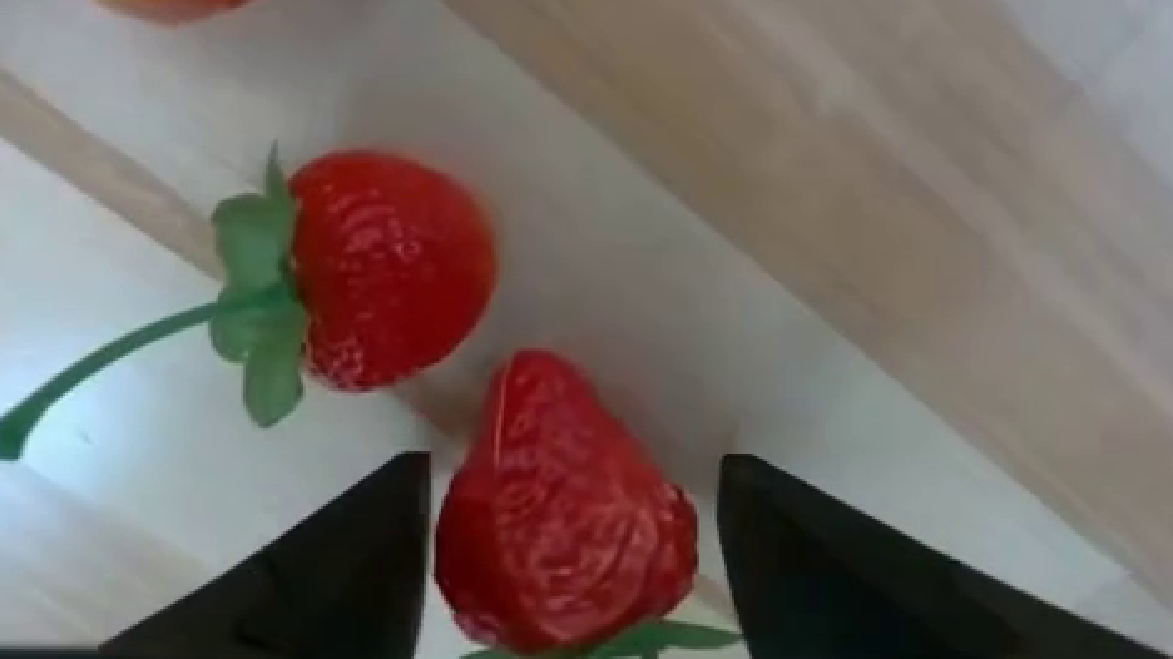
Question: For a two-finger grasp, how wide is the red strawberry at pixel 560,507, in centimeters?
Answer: 2.8 centimeters.

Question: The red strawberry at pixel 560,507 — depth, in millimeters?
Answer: 89 millimeters.

